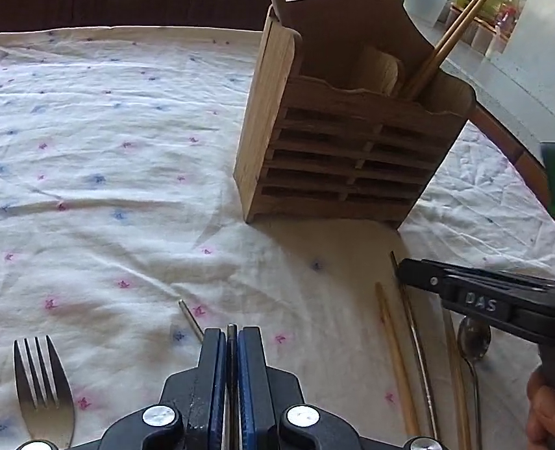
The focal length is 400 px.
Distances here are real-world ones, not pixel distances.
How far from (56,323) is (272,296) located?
13.1cm

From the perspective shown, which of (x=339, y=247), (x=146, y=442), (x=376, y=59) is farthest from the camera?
(x=339, y=247)

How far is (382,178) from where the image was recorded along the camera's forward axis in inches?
11.55

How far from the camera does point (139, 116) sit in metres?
0.344

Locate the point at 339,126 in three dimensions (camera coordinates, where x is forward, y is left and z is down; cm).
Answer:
(24.8, -4.0, -6.2)

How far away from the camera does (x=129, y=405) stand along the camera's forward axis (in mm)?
174

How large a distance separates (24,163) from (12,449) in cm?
21.6

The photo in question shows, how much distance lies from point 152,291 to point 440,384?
197 mm

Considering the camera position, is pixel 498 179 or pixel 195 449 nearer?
pixel 195 449

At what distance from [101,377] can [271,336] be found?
0.100 m

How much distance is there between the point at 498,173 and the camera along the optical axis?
500 millimetres

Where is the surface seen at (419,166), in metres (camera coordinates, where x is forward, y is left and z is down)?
(0.291, -0.109, -0.045)

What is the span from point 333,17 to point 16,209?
0.841 ft

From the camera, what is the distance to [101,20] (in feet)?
3.310

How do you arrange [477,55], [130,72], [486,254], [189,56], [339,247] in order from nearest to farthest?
1. [339,247]
2. [486,254]
3. [130,72]
4. [189,56]
5. [477,55]

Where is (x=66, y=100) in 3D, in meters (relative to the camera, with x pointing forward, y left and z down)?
(0.335, 0.200, -0.123)

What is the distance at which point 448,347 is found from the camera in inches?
10.38

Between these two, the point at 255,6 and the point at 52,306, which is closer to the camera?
the point at 52,306

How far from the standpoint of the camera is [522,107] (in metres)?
0.673

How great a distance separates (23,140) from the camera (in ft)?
0.924

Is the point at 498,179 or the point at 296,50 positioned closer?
the point at 296,50

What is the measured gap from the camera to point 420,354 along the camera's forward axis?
0.251m

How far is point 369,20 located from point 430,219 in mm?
194
